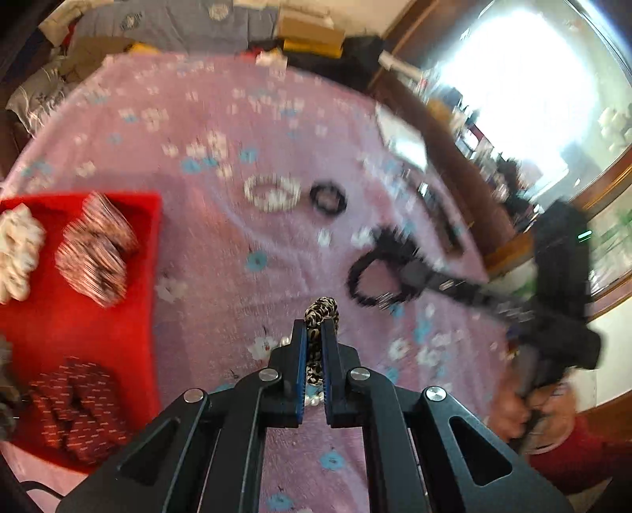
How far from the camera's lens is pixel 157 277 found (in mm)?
183

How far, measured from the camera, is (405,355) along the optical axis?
26.5 cm

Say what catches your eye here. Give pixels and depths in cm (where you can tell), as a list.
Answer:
- leopard-print hair tie (319, 316)
- red tray (150, 245): 16.0 cm

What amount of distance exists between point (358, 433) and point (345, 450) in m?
0.023

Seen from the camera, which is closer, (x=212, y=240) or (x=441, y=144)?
(x=212, y=240)

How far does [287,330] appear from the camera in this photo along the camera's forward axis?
0.717 feet

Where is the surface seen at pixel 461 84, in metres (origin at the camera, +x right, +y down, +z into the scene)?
(0.695, -0.852, 0.754)

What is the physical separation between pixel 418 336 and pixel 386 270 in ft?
0.321

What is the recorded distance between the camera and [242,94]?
0.358 m

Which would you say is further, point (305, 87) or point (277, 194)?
point (305, 87)

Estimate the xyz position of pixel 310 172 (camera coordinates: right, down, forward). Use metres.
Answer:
(-0.006, -0.131, 0.331)

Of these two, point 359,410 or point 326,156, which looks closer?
point 359,410

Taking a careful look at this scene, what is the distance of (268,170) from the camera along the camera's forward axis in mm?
298

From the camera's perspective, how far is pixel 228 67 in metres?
0.395

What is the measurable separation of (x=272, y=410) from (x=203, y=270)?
17.1 centimetres

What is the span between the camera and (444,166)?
689mm

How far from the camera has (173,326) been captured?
0.569 ft

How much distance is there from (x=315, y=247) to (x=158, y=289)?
0.563 feet
